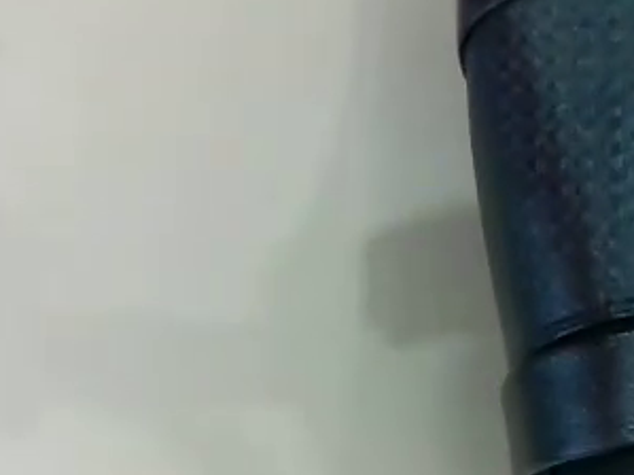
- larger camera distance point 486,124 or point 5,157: point 5,157
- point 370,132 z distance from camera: 216 mm
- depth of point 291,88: 218 mm
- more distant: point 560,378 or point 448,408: point 448,408
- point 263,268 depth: 235 mm
